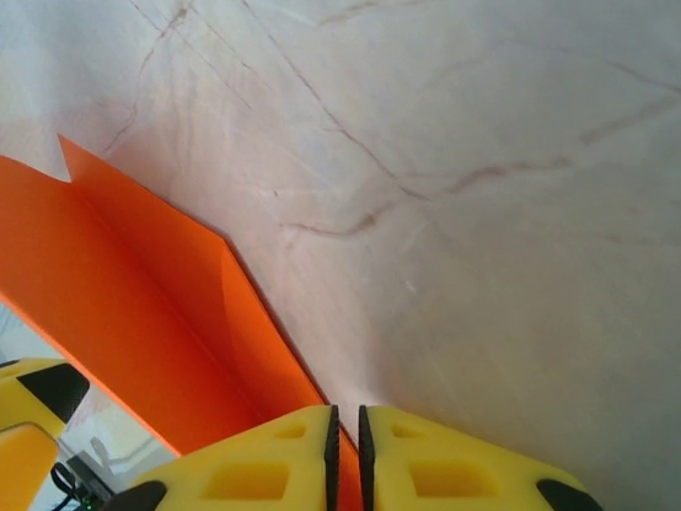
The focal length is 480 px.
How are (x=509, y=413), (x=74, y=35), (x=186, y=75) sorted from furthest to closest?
(x=74, y=35) → (x=186, y=75) → (x=509, y=413)

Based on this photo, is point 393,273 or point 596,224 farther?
point 393,273

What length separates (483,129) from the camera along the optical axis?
6.0 cm

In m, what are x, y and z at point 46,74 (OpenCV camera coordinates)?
(-0.091, -0.056, 0.147)

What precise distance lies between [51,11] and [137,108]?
0.137 ft

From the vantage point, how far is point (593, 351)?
0.06m

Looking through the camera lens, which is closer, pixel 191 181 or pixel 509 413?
pixel 509 413

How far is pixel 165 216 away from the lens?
0.411ft

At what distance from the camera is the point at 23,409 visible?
7.97 inches

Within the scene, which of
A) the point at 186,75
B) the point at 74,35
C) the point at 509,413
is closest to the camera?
the point at 509,413

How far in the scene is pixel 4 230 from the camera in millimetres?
107

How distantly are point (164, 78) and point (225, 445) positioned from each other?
7.7 centimetres

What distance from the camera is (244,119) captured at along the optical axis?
0.09 m

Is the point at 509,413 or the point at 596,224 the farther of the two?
the point at 509,413

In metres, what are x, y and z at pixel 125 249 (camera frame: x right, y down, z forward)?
(-0.066, -0.002, 0.147)

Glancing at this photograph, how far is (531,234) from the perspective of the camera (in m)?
0.06

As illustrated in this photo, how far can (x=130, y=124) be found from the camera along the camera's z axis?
123mm

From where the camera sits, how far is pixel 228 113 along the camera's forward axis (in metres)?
0.09

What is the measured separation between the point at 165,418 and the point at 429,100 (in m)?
0.09

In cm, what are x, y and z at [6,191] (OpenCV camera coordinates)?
(-8.3, -1.6, 11.8)

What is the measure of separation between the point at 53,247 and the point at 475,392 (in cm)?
10.3

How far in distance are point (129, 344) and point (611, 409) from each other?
9.9 centimetres

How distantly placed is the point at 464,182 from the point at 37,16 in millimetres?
136
